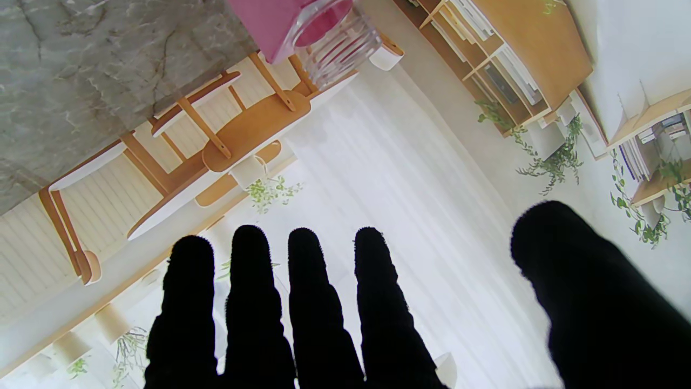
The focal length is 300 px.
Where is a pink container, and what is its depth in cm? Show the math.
Location: (322, 30)
Endpoints: (257, 44), (380, 44)
Apparent span = 380 - 257 = 123 px
Actual span ≈ 7.0 cm
Depth = focal length · actual span / apparent span = 300 · 7.0 / 123 = 17.1 cm
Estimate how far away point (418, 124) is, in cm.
46.3
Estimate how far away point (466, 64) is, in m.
0.48
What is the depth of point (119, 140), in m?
0.42
